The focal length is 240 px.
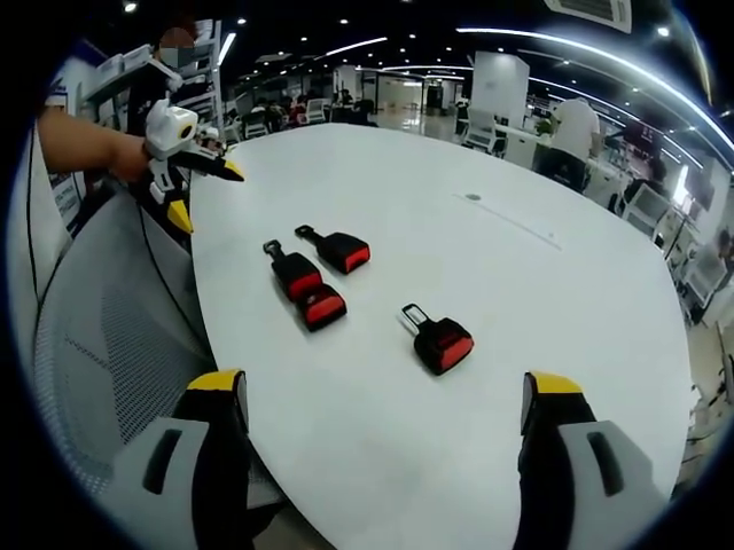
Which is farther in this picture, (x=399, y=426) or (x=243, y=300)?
(x=243, y=300)

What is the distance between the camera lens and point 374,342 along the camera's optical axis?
27.0 centimetres

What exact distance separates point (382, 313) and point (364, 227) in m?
0.216

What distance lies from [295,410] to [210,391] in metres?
0.155

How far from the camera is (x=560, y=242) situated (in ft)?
1.555

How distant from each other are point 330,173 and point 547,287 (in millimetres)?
650

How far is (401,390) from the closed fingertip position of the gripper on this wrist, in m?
0.116

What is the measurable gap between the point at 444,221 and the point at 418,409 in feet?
1.294

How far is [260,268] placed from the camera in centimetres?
36.5

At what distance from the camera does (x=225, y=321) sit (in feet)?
0.913

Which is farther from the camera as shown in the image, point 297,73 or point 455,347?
point 297,73

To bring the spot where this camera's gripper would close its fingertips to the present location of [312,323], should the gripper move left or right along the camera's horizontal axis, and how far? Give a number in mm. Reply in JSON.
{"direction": "left", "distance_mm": 73}

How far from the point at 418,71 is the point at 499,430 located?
6980 millimetres

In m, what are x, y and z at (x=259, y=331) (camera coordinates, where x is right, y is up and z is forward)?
(-0.142, -0.072, 0.271)

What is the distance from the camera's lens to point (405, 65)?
14.929 feet

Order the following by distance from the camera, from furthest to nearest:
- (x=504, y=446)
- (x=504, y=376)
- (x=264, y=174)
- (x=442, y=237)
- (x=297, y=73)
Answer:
(x=297, y=73) → (x=264, y=174) → (x=442, y=237) → (x=504, y=376) → (x=504, y=446)

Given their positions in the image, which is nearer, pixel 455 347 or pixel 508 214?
pixel 455 347

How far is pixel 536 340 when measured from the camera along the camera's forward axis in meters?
0.265

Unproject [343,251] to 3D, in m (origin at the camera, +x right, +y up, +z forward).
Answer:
(-0.045, 0.032, 0.348)

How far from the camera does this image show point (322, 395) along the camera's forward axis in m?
0.217

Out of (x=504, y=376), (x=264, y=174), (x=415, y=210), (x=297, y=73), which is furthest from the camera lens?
(x=297, y=73)

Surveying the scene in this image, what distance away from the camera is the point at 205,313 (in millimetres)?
285

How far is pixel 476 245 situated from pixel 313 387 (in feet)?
1.213

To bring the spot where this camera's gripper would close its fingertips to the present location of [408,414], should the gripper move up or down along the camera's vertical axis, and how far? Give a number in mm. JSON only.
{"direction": "down", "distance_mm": 73}

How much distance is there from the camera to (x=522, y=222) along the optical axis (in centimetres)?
53.0

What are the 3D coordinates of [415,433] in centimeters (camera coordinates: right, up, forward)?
(3.8, -14.8, 18.8)

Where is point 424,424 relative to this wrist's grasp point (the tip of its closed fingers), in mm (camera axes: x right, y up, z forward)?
(43, -81, 69)
